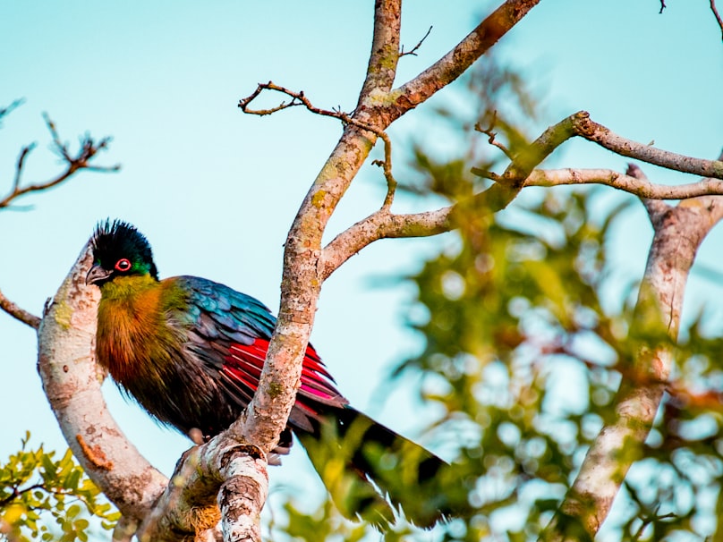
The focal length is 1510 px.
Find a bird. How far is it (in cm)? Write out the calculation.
Position in the image: (223, 372)
Endpoints: (89, 270), (443, 517)
Apparent span = √((443 - 89)² + (517 - 270)²) = 432 px
True span ≈ 37.0 cm
Distance = focal length × true span / apparent span = 1510 × 37.0 / 432 = 129.3 cm
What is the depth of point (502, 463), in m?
0.667
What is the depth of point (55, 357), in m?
1.071
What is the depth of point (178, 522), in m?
1.018
